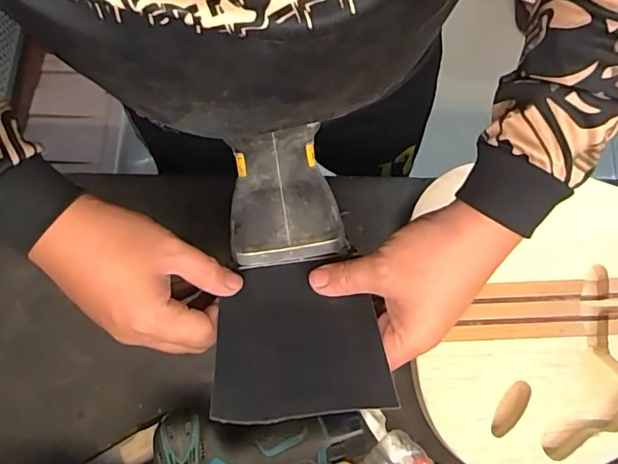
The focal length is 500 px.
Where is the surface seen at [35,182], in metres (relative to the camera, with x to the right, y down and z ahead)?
(-0.178, -0.032, 0.327)

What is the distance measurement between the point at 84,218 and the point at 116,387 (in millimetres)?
268

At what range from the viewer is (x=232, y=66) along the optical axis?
0.269 m

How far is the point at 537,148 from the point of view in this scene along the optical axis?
0.304m

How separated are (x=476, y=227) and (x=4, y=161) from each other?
297 millimetres

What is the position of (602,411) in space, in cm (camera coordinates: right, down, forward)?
(29.2, 17.9, 50.1)

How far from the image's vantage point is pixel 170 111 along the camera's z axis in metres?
0.324

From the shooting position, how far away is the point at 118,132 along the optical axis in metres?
1.001

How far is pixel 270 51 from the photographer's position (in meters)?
0.261

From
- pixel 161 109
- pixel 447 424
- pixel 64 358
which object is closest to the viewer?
pixel 161 109

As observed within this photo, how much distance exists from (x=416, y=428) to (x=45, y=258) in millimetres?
379

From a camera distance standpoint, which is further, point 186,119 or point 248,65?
point 186,119

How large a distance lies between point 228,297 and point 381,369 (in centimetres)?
12.9

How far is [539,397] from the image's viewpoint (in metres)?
0.484

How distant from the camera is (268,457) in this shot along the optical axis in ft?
1.479

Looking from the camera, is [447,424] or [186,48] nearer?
[186,48]

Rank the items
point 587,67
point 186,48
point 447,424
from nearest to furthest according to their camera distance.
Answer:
point 186,48
point 587,67
point 447,424

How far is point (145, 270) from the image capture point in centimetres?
33.4

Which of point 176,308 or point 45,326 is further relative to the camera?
point 45,326

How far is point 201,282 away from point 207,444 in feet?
0.546

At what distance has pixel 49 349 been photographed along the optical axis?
0.529 m

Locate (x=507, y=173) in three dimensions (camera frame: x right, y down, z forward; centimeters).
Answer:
(12.6, -3.7, 32.0)

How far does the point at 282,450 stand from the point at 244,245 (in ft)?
0.634
